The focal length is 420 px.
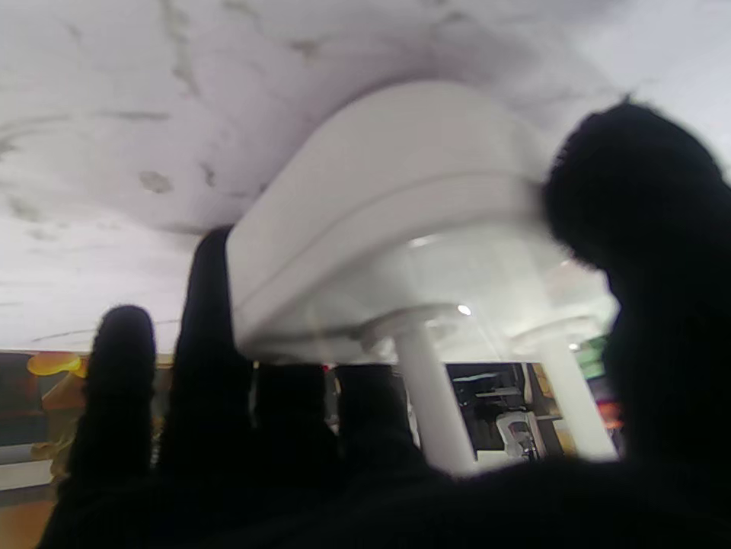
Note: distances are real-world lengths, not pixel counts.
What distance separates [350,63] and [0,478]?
56.1 centimetres

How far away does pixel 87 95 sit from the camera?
0.074 metres

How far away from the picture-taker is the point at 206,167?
101mm

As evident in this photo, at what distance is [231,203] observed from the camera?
0.118 metres

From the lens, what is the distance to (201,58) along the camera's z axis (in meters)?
0.072

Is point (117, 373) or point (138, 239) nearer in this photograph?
point (117, 373)

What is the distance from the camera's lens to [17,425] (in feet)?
1.352

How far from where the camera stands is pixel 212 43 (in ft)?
0.229

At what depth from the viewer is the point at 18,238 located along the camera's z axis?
11.8 centimetres

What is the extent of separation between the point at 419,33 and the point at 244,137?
0.140ft

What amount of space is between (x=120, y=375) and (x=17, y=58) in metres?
0.081

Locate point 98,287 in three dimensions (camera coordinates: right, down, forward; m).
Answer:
(-0.115, 0.006, 0.165)

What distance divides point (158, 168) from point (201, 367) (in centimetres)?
5.2

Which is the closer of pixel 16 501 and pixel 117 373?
pixel 117 373

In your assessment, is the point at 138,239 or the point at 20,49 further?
the point at 138,239

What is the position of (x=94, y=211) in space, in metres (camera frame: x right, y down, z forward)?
(-0.079, -0.018, 0.111)

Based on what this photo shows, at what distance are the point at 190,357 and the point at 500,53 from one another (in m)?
0.099

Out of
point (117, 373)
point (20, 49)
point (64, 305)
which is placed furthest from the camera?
point (64, 305)

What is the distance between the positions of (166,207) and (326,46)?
0.224ft

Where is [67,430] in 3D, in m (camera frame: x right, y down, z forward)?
(-0.355, 0.186, 0.448)

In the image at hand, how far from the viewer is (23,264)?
135mm

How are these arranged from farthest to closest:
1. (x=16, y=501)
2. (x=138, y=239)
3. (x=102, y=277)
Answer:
(x=16, y=501), (x=102, y=277), (x=138, y=239)

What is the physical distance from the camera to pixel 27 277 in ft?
0.480
